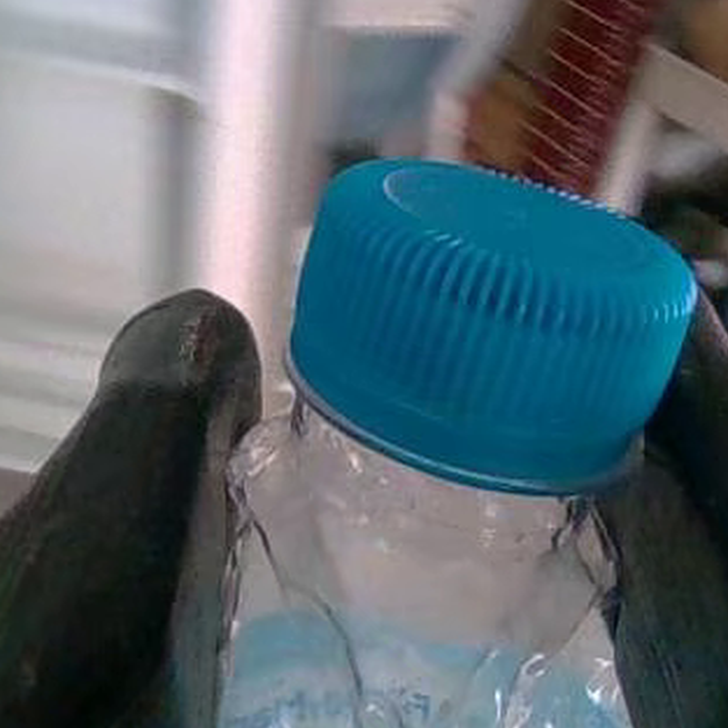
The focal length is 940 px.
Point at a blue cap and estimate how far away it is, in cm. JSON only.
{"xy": [494, 322], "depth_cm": 6.5}
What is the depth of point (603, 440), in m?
0.069
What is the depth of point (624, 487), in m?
0.075
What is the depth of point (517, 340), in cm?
6.5
